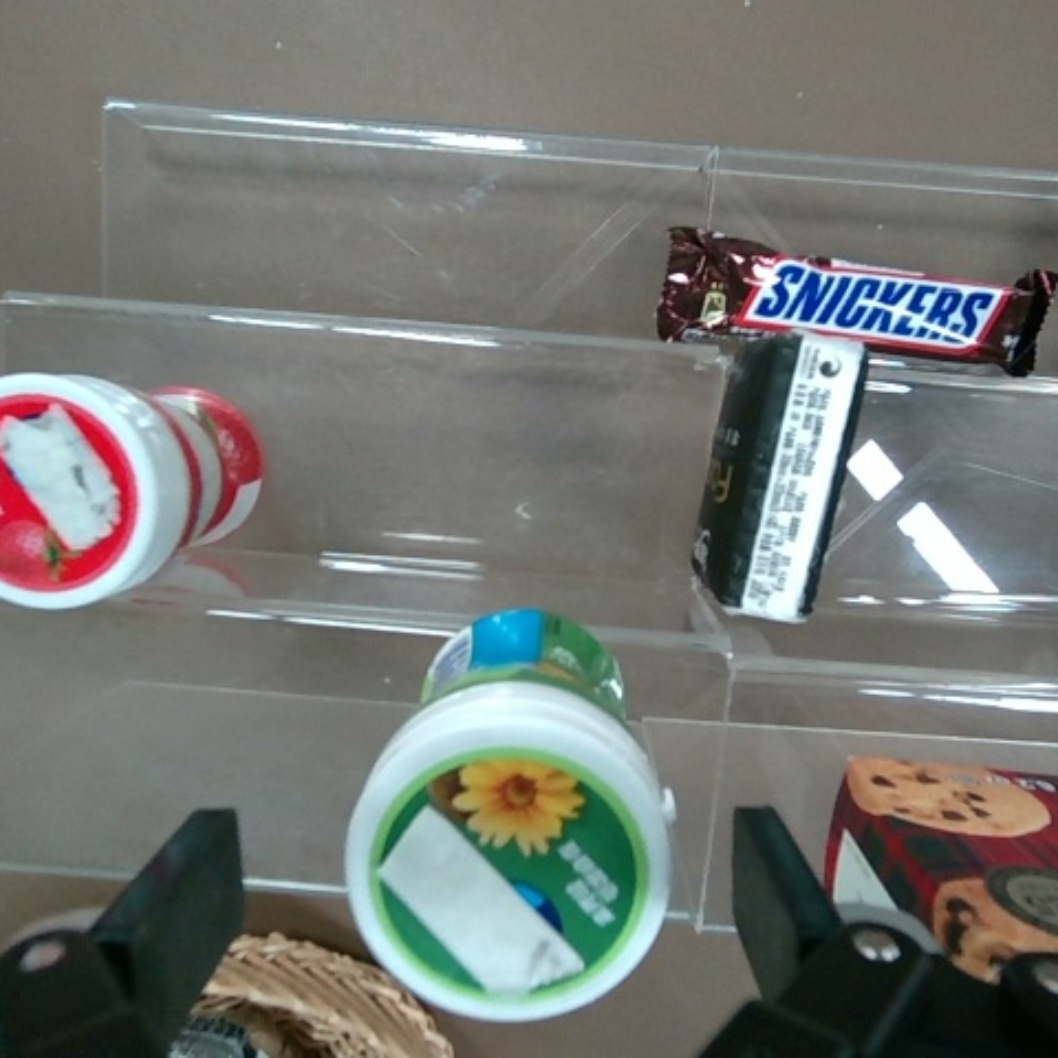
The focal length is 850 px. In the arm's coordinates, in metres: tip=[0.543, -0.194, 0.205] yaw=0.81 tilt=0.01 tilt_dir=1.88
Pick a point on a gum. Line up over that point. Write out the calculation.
Gum: at (512, 871)
Going straight down, the gripper lands at: (490, 822)
Offset right in the picture ≈ 0.004 m
Offset up in the picture ≈ -0.002 m
Picture right, in the arm's axes = (cos(yaw), sin(yaw)) = (cos(0.81), sin(0.81)) = (0.689, 0.724)
Picture up, in the arm's axes = (-sin(yaw), cos(yaw)) = (-0.724, 0.689)
Move = offset right × picture right + offset up × picture up = 0.004 × (0.689, 0.724) + (-0.002) × (-0.724, 0.689) = (0.004, 0.002) m
Goal = tip + move = (0.543, -0.194) + (0.004, 0.002) = (0.547, -0.192) m
Length of the move = √(0.004² + 0.002²) = 0.004 m
Already lined up (within 0.02 m)? 0.004 < 0.02, so yes
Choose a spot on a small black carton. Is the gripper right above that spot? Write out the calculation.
Small black carton: at (785, 474)
Going straight down, the gripper lands at: (490, 822)
Offset right in the picture ≈ 0.074 m
Offset up in the picture ≈ 0.058 m
Picture right, in the arm's axes = (cos(yaw), sin(yaw)) = (cos(0.81), sin(0.81)) = (0.689, 0.724)
Picture up, in the arm's axes = (-sin(yaw), cos(yaw)) = (-0.724, 0.689)
Move = offset right × picture right + offset up × picture up = 0.074 × (0.689, 0.724) + 0.058 × (-0.724, 0.689) = (0.009, 0.094) m
Goal = tip + move = (0.543, -0.194) + (0.009, 0.094) = (0.552, -0.100) m
Length of the move = √(0.009² + 0.094²) = 0.094 m
Lined up (within 0.02 m)? 0.094 ≥ 0.02, so no
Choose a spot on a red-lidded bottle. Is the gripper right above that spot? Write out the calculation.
Red-lidded bottle: at (71, 486)
Going straight down, the gripper lands at: (490, 822)
Offset right in the picture ≈ -0.097 m
Offset up in the picture ≈ 0.060 m
Picture right, in the arm's axes = (cos(yaw), sin(yaw)) = (cos(0.81), sin(0.81)) = (0.689, 0.724)
Picture up, in the arm's axes = (-sin(yaw), cos(yaw)) = (-0.724, 0.689)
Move = offset right × picture right + offset up × picture up = -0.097 × (0.689, 0.724) + 0.060 × (-0.724, 0.689) = (-0.110, -0.029) m
Goal = tip + move = (0.543, -0.194) + (-0.110, -0.029) = (0.433, -0.223) m
Length of the move = √((-0.110)² + (-0.029)²) = 0.114 m
Lined up (within 0.02 m)? 0.114 ≥ 0.02, so no
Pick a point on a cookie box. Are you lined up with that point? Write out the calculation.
Cookie box: at (1030, 871)
Going straight down, the gripper lands at: (490, 822)
Offset right in the picture ≈ 0.108 m
Offset up in the picture ≈ -0.021 m
Picture right, in the arm's axes = (cos(yaw), sin(yaw)) = (cos(0.81), sin(0.81)) = (0.689, 0.724)
Picture up, in the arm's axes = (-sin(yaw), cos(yaw)) = (-0.724, 0.689)
Move = offset right × picture right + offset up × picture up = 0.108 × (0.689, 0.724) + (-0.021) × (-0.724, 0.689) = (0.090, 0.064) m
Goal = tip + move = (0.543, -0.194) + (0.090, 0.064) = (0.633, -0.130) m
Length of the move = √(0.090² + 0.064²) = 0.110 m
Lined up (within 0.02 m)? 0.110 ≥ 0.02, so no
